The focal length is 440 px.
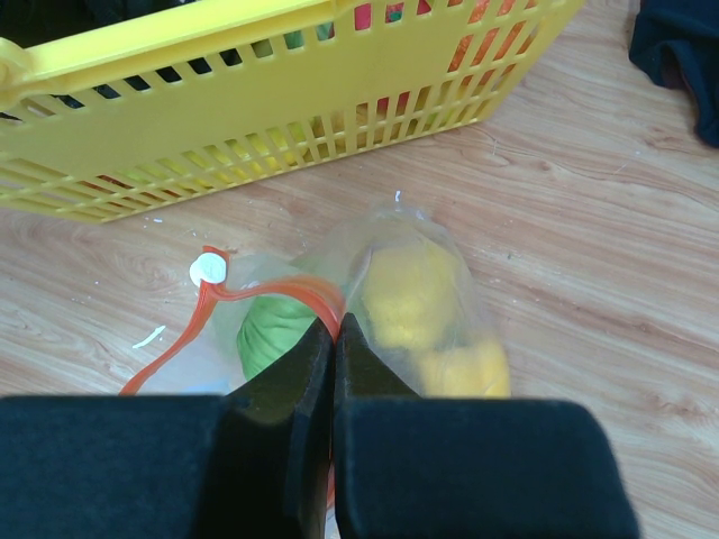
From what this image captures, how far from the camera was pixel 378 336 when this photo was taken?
29.9 cm

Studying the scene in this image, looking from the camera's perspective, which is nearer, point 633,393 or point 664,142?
point 633,393

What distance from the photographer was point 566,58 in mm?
404

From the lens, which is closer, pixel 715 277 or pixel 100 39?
pixel 100 39

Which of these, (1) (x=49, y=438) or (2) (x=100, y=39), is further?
(2) (x=100, y=39)

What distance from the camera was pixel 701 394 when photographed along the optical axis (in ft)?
1.150

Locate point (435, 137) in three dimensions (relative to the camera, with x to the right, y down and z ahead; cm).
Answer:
(7.2, -11.8, 40.0)

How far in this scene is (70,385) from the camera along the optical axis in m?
0.383

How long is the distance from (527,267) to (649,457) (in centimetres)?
17.8

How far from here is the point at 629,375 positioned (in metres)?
0.356

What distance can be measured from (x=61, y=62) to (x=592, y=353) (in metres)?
0.396

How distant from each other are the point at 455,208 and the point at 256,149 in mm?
178

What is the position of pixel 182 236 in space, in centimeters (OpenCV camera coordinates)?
(-15.9, -2.8, 39.9)

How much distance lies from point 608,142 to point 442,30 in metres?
0.243

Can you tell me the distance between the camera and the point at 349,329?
12.5 cm

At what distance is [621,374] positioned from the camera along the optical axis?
1.171ft

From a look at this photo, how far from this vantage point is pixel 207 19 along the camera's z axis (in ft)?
0.549

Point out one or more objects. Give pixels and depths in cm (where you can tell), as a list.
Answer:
- basket wall (281, 67): 22.3 cm
- red-orange zipper (170, 346): 38.2 cm
- green cabbage (267, 328)
- yellow bell pepper (413, 294): 30.2 cm
